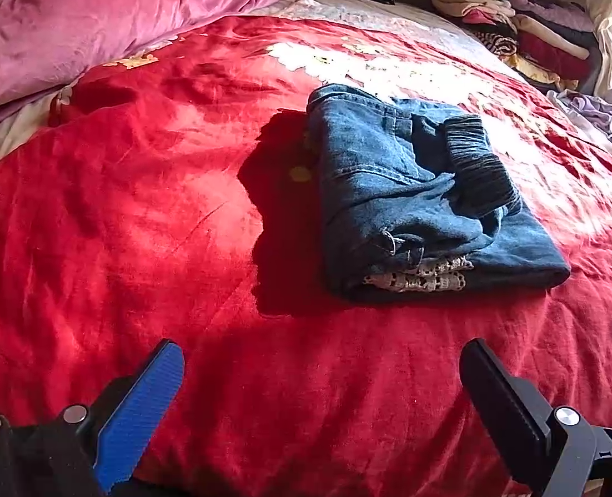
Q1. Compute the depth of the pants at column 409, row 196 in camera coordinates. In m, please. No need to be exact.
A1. 0.18 metres

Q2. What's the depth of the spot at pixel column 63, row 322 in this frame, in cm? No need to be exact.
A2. 15 centimetres

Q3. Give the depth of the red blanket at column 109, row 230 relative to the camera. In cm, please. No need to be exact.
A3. 19 centimetres

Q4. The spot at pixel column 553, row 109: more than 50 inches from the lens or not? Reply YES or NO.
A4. NO

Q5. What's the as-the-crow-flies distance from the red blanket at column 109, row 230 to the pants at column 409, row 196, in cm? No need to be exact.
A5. 18 centimetres

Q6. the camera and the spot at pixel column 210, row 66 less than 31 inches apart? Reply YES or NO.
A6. YES

